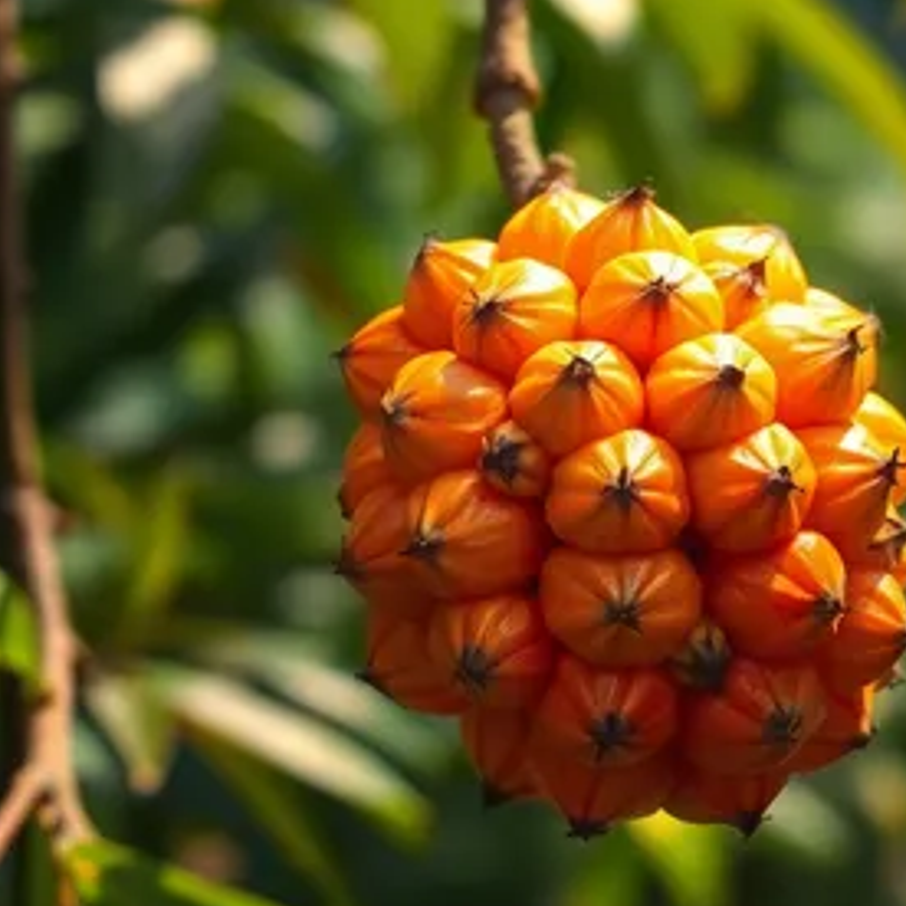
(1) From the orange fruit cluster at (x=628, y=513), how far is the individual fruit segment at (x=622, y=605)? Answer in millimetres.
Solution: 11 mm
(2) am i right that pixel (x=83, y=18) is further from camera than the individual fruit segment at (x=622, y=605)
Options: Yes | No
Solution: Yes
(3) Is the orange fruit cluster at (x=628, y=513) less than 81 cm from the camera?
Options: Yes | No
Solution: Yes
